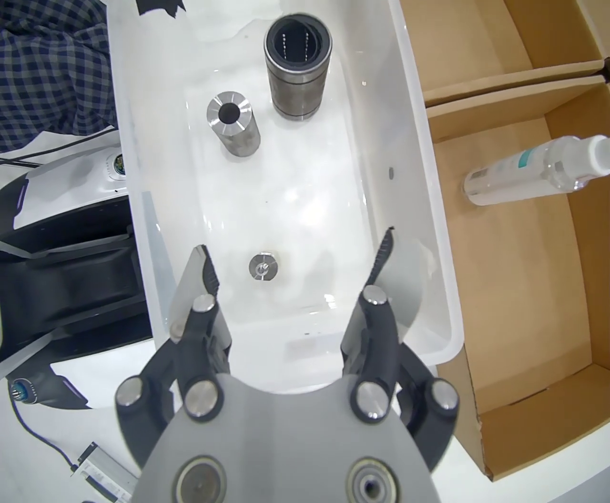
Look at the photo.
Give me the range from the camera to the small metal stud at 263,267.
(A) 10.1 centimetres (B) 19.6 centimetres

(B) 19.6 centimetres

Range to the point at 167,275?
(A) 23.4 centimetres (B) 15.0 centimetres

(B) 15.0 centimetres

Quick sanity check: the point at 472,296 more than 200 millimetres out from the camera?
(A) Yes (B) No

(A) Yes

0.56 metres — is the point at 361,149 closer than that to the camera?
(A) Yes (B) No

(A) Yes

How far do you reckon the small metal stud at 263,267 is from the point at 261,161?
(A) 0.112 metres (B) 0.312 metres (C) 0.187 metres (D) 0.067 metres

(A) 0.112 metres

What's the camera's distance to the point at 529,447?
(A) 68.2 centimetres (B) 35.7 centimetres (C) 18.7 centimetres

(C) 18.7 centimetres

